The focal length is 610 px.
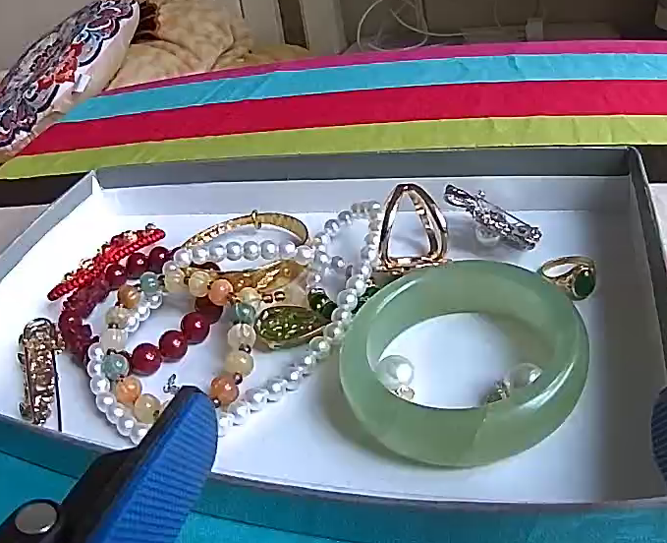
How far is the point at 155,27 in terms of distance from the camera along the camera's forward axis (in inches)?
41.94

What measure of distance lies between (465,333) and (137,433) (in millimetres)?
120

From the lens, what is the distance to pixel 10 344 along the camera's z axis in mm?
259

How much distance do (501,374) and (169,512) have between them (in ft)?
0.418

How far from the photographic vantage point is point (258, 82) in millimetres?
518

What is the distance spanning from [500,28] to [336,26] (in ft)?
1.061

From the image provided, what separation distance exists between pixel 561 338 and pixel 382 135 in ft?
0.747

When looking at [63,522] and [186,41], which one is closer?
[63,522]

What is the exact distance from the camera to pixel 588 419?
6.56 inches

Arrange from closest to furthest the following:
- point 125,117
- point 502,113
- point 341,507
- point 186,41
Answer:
point 341,507
point 502,113
point 125,117
point 186,41

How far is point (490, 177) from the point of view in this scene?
260 millimetres

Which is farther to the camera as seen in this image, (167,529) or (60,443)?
(60,443)

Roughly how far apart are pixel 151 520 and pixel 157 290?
0.163 meters

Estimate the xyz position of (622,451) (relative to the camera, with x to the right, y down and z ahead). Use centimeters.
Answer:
(8.1, 5.3, 15.4)

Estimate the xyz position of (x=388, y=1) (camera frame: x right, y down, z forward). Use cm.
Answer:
(9.0, -50.0, 104.5)

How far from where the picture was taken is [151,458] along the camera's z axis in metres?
0.091

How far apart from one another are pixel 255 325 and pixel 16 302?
14.1 cm

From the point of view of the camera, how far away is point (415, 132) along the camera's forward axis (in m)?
0.364

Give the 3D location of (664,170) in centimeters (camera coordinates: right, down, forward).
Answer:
(16.8, -5.1, 27.4)

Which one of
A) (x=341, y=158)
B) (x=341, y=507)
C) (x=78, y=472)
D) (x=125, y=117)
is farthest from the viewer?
(x=125, y=117)

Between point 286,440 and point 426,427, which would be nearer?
point 426,427

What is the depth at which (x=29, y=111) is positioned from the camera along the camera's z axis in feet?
2.894

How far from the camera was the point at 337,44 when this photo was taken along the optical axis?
1154 mm
